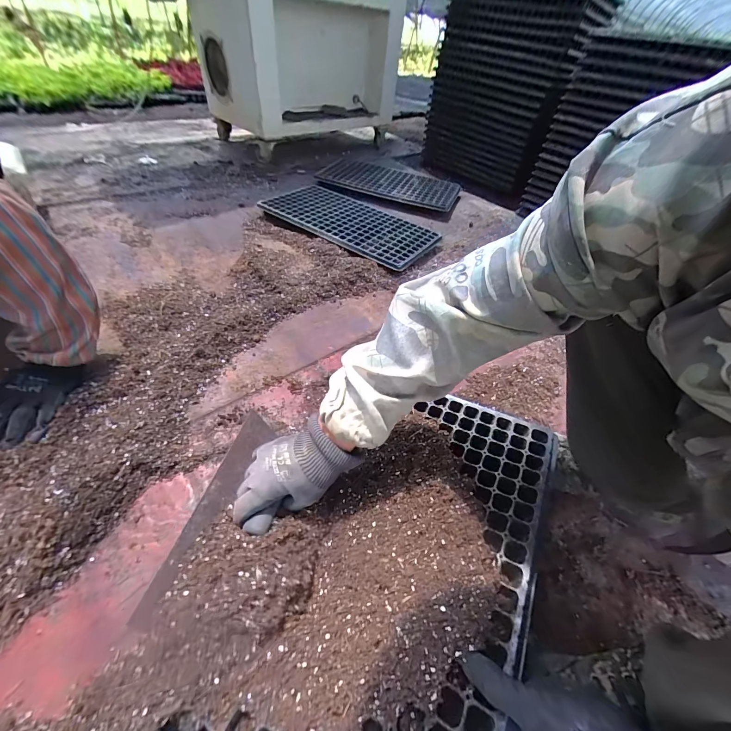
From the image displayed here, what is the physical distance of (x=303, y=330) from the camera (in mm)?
706

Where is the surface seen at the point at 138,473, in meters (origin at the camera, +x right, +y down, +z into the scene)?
(-0.312, 0.149, 0.442)

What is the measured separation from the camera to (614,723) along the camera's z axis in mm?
247

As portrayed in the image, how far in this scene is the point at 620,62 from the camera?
3.106 feet

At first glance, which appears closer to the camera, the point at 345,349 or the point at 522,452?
the point at 522,452

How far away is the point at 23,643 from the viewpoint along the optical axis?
13.11 inches

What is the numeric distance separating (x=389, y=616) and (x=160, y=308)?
0.67 metres

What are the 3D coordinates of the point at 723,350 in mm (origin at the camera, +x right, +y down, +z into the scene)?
(188, -8, 169)

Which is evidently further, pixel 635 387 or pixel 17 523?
pixel 635 387

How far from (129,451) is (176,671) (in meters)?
0.27

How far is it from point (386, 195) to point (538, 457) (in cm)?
110.5

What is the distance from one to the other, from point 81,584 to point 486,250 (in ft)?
1.88

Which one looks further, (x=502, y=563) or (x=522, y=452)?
(x=522, y=452)

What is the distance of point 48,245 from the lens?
0.44 meters

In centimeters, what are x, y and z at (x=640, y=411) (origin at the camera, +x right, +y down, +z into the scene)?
(41.9, 7.0, 49.1)

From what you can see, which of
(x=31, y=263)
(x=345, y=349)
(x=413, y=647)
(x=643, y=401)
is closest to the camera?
(x=413, y=647)

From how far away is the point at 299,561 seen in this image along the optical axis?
1.112 feet

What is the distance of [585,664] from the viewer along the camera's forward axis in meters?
0.33

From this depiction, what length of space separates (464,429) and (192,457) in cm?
41.4

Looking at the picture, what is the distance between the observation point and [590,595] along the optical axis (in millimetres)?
416

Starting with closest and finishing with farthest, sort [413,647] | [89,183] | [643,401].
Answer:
[413,647]
[643,401]
[89,183]

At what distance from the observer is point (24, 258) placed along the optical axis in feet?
1.38

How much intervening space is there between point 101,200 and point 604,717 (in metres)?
1.52
